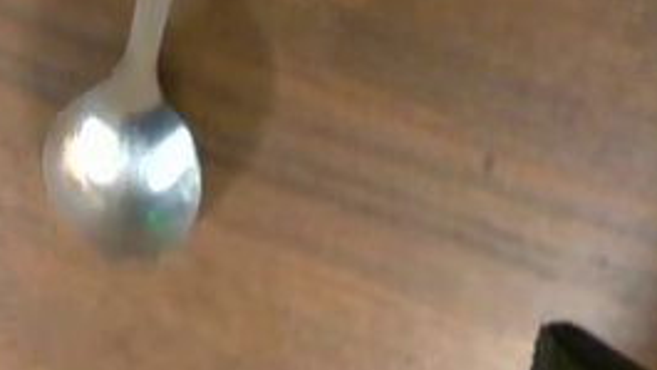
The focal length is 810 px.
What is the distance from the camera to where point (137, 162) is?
0.141m

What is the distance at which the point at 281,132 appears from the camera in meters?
0.146

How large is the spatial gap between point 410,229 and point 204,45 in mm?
51

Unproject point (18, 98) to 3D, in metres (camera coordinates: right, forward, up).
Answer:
(-0.057, 0.142, 0.016)

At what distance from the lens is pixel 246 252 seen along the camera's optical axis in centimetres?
15.4

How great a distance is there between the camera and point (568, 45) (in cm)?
14.0

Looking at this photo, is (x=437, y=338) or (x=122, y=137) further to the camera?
(x=437, y=338)

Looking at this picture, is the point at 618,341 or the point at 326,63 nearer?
the point at 326,63

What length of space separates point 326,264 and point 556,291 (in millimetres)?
43

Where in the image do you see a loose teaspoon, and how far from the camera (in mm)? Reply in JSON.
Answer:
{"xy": [127, 170], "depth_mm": 141}

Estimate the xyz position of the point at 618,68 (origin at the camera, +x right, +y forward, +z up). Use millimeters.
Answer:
(50, 141, 20)

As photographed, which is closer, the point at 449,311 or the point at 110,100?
the point at 110,100

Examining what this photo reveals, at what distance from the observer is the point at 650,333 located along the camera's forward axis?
0.161m

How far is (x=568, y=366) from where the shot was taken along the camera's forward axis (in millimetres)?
93

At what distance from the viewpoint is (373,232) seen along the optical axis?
15.3cm

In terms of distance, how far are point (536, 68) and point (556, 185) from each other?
0.073 feet

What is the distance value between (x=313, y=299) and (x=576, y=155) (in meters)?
0.055

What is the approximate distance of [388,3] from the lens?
137mm
